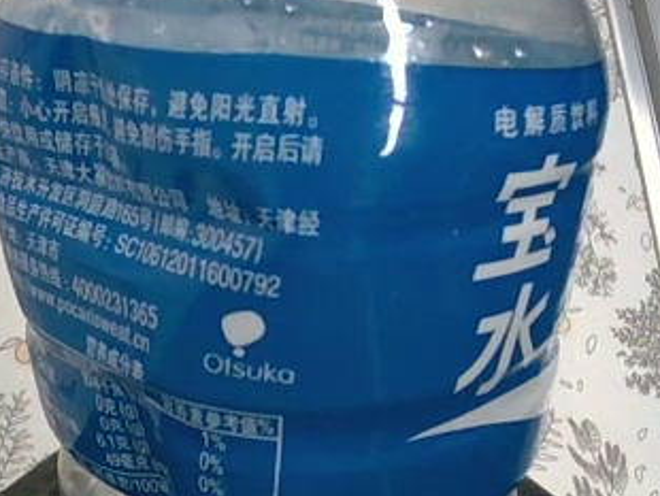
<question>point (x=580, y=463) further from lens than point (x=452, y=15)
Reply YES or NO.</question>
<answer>YES.</answer>
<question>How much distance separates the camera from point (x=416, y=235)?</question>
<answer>65 mm.</answer>
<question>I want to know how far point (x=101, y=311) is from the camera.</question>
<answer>72 mm.</answer>
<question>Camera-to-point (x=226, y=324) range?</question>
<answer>66 mm.</answer>
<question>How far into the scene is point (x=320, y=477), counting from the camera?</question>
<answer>71 mm.</answer>
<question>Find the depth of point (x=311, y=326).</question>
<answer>65 mm.</answer>
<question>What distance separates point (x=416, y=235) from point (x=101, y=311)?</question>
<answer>28 mm.</answer>
